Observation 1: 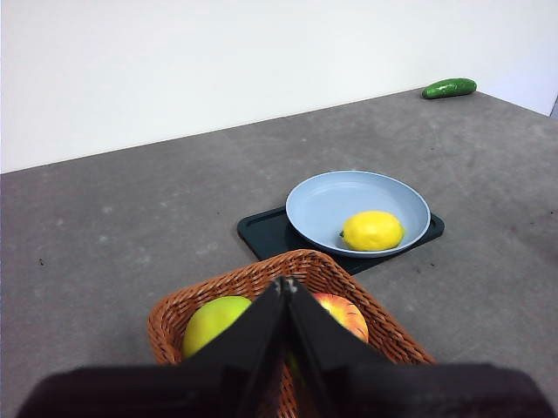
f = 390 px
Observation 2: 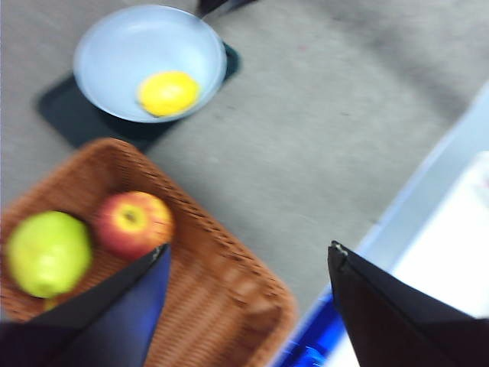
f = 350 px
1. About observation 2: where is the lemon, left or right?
Left
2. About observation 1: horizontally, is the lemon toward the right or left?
Right
